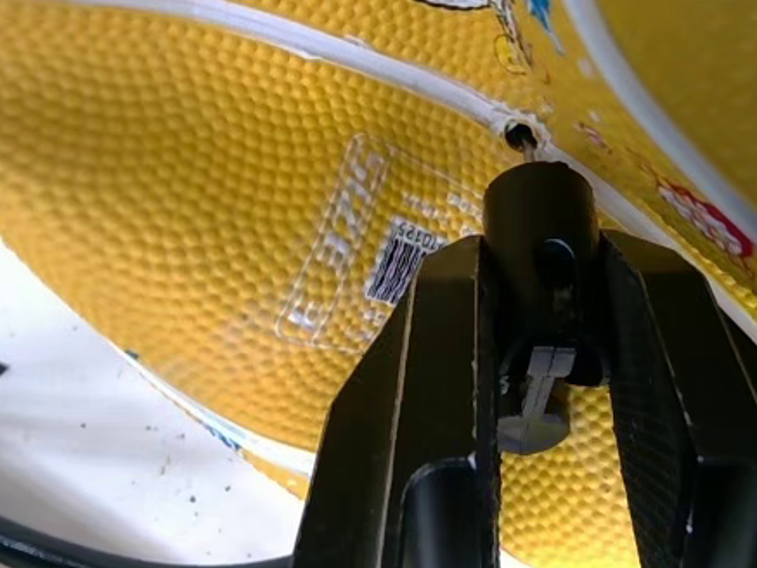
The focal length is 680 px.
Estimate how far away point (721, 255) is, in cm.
8.9
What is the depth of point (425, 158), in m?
0.11
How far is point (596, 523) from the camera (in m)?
0.11
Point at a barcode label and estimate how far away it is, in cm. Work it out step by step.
Pixel: (411, 243)
Endpoints: (388, 304), (420, 228)
Size in the image = √((420 - 388)² + (304 - 228)²) = 82 px
Physical size ≈ 1.3 cm
Distance from the camera = focal length × physical size / size in the image = 680 × 1.3 / 82 = 10.8 cm
